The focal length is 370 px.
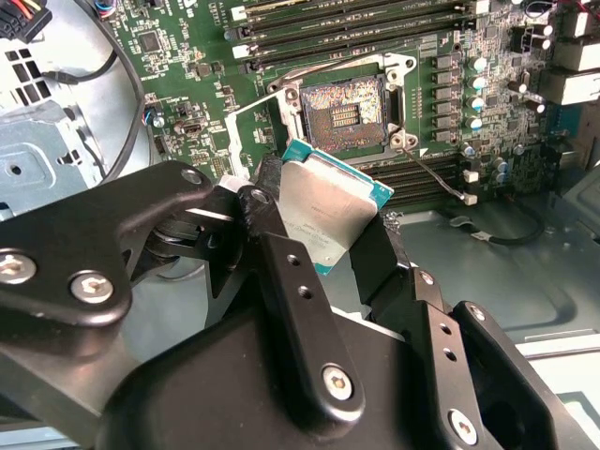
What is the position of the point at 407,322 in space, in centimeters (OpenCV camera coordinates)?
(3.0, 2.7, 10.1)

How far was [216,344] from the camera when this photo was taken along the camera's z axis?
0.066 m

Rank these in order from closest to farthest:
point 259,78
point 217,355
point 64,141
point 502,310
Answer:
1. point 217,355
2. point 64,141
3. point 502,310
4. point 259,78

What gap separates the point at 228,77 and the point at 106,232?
209mm

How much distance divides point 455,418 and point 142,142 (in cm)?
28.9

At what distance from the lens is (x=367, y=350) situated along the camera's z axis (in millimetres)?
82

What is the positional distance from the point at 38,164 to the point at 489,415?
0.232 meters

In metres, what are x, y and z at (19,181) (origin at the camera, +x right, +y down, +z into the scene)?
(-0.156, -0.023, 0.205)

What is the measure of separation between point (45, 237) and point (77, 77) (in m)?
0.245

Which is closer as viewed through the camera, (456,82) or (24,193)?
(24,193)

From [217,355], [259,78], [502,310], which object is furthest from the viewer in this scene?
[259,78]

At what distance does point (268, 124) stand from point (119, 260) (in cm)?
21.9

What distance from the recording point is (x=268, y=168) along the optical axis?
0.139m

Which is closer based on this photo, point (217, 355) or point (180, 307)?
point (217, 355)

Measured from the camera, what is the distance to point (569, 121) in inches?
10.36

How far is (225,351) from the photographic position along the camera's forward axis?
0.216ft

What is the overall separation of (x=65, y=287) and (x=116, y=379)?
1.7 cm

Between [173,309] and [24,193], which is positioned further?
[173,309]

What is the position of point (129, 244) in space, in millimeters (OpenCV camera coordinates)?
(-38, 5, 83)

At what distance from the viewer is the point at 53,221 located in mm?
70

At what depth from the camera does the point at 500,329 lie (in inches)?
4.17

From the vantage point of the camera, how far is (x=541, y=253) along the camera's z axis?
0.247 metres

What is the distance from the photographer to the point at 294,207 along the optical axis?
14.8cm
